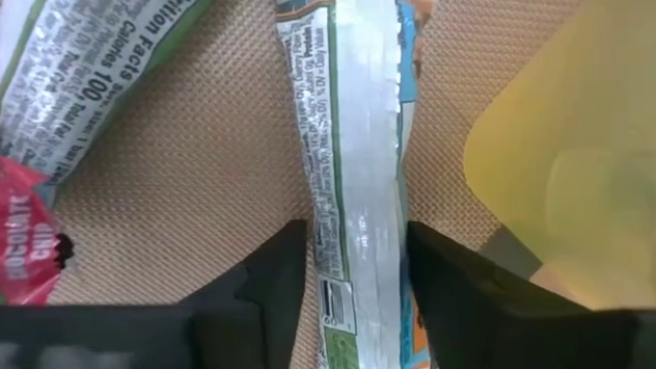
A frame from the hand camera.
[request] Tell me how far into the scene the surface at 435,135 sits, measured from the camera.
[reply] The surface at 435,135 has a depth from the camera of 0.112 m.
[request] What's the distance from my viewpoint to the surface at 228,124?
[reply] The distance between the camera and the surface at 228,124 comes out to 0.103 m.
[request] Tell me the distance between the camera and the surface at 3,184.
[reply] In this image, the depth of the surface at 3,184 is roughly 0.065 m.
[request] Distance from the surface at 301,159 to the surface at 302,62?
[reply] A straight line from the surface at 302,62 to the surface at 301,159 would be 0.034 m long.
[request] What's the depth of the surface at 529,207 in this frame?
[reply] The camera sees the surface at 529,207 at a depth of 0.121 m.
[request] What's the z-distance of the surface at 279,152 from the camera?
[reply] The distance between the lens and the surface at 279,152 is 0.107 m.
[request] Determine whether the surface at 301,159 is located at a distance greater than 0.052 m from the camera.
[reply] yes
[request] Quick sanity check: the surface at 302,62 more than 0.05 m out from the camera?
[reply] yes
